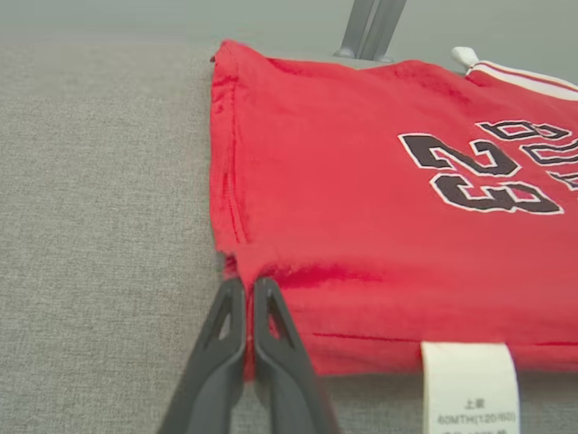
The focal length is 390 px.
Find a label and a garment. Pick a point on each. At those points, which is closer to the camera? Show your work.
Label: pixel (472, 391), depth ≈ 10.6 cm
Garment: pixel (457, 208), depth ≈ 23.9 cm
Comparison: 10.6 < 23.9
Closer: label
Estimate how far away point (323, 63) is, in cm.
32.7
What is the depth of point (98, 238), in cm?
21.6
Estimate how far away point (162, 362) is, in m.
0.183
